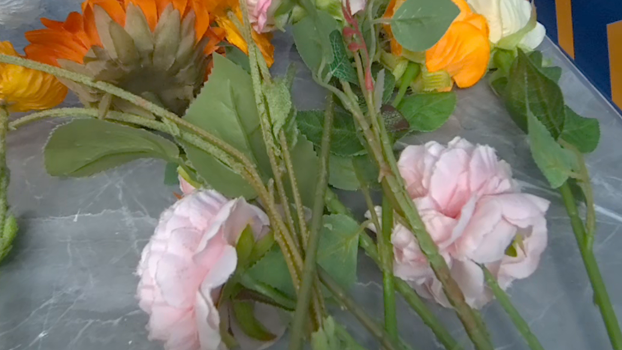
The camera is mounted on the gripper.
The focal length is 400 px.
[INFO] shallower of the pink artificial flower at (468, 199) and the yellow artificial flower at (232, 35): the pink artificial flower
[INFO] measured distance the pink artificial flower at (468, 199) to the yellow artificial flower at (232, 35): 6.0 in
